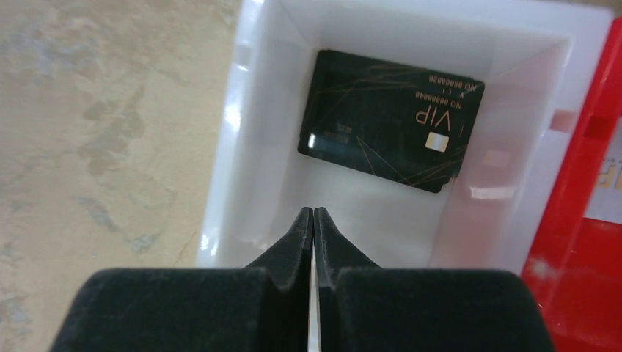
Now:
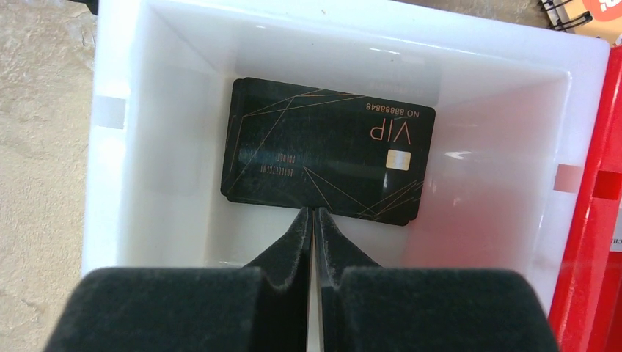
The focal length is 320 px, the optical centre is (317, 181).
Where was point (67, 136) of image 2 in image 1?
[205, 72]
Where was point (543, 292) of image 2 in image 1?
[529, 206]
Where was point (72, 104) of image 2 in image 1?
[212, 49]
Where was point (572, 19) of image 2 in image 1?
out of view
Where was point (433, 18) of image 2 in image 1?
out of view
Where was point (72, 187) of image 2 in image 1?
[202, 108]
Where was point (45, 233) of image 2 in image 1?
[182, 139]
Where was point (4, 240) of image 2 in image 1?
[157, 139]
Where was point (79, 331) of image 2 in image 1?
on the gripper
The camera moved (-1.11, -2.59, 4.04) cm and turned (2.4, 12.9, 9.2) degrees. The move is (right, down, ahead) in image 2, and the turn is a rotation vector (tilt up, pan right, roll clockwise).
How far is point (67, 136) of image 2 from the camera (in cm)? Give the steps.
Same point in image 1: (205, 72)
Lens distortion: small
Without the rotation = (205, 72) rotated by (-2.4, -12.9, -9.2) degrees = (100, 102)
Disparity in y = 102 - 136 = -34 px
Pixels from centre = 102 - 181 = -79 px
Depth = (focal length × move down - pixels from centre × move ahead) / disparity = (320 × (-2.59) - (-79) × 4.04) / (-34) = (-828.8 - (-319.16)) / (-34) = -509.64 / (-34) = 15.0 cm
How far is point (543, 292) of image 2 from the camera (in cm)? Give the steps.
Same point in image 1: (529, 206)
Lens distortion: small
Without the rotation = (529, 206) rotated by (-2.4, -12.9, -9.2) degrees = (440, 191)
Disparity in x = 440 - 543 = -103 px
Pixels from centre = 440 - 317 = 123 px
Depth = (focal length × move right - pixels from centre × move ahead) / disparity = (320 × (-1.11) - 123 × 4.04) / (-103) = (-355.2 - 496.92) / (-103) = -852.12 / (-103) = 8.3 cm
